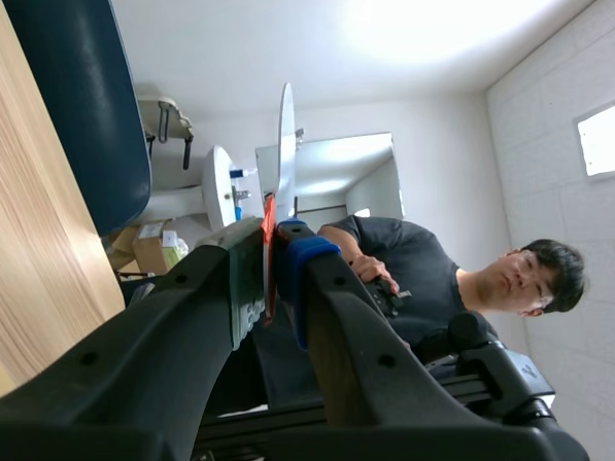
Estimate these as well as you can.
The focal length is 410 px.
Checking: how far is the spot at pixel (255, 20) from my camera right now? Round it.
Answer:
1.7 meters
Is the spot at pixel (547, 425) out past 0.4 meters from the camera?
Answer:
Yes
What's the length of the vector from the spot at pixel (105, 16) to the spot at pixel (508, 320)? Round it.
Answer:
2.9 meters
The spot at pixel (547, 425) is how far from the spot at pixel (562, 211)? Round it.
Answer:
1.8 meters
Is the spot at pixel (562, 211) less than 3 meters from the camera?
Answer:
Yes
